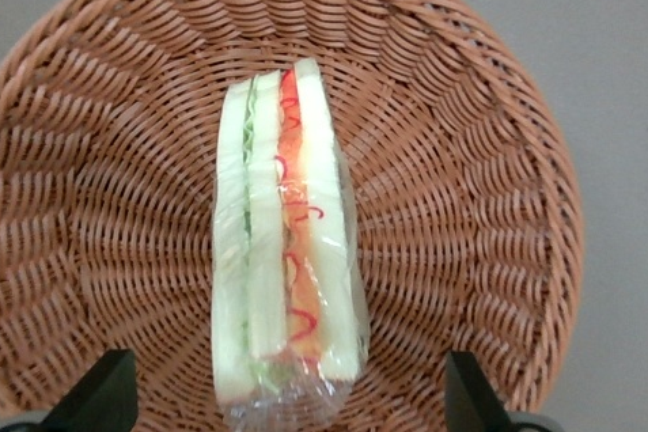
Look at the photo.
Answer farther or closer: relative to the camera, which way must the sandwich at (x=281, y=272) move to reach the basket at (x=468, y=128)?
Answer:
farther
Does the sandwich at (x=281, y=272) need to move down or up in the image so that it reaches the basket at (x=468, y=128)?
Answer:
up
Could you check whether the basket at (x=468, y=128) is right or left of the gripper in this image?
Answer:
right
